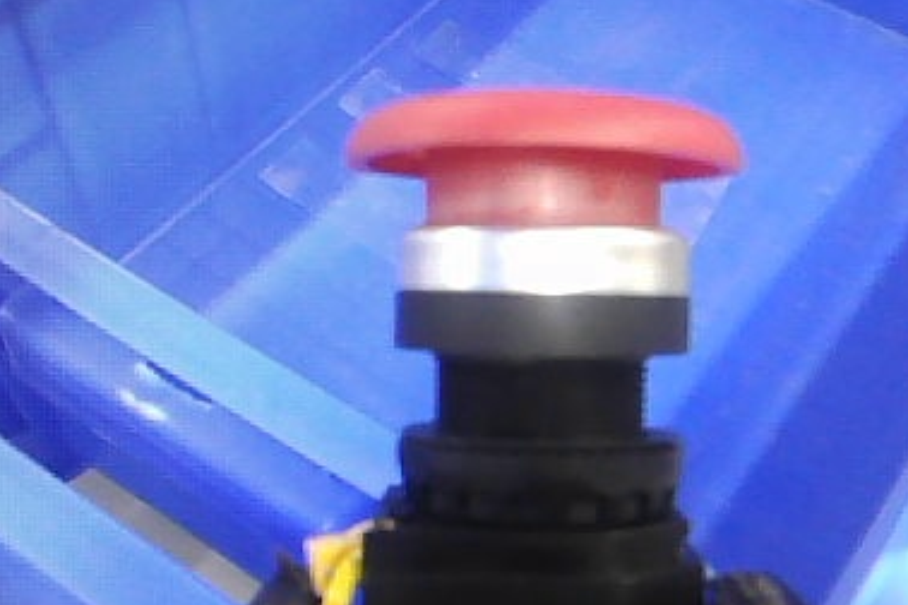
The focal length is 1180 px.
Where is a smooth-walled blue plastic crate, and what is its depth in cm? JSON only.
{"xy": [90, 78], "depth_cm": 39.4}
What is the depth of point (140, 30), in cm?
40.3
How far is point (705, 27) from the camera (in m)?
0.569
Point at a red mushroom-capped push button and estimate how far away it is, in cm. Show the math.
Pixel: (510, 159)
Edge pixels: (349, 158), (741, 158)
Size in the image = 741 - 349 = 392 px
Real size ≈ 3.7 cm
Depth = focal length × real size / size in the image = 1180 × 3.7 / 392 = 11.1 cm
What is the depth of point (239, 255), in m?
0.465
